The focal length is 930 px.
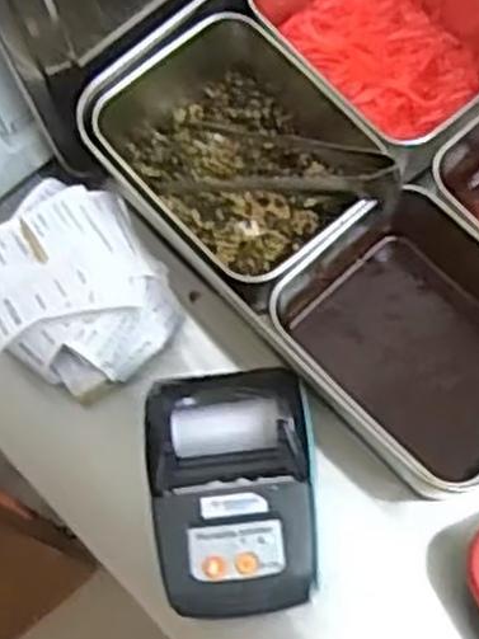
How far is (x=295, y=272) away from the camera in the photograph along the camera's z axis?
1.483ft

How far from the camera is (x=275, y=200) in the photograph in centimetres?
52.3

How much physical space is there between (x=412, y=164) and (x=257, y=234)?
92mm

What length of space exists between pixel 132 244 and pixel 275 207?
8.7cm

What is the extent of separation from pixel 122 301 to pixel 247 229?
9.0cm

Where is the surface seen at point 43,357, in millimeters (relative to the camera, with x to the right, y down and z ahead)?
(-96, 20, 469)

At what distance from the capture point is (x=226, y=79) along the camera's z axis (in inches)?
21.37

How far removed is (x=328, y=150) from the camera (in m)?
0.52

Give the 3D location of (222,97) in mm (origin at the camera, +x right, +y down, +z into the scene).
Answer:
(-9, -124, 540)

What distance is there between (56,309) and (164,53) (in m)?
0.15

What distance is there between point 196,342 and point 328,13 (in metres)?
0.20

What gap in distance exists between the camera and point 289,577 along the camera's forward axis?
430 millimetres

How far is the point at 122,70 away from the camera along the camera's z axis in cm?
49.1

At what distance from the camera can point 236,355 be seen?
1.844ft

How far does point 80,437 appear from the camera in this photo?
0.51 metres

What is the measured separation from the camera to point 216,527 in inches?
17.07

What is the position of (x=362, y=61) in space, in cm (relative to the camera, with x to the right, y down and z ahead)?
(7.0, -14.4, 53.4)

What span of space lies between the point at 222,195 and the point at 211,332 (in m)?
0.08
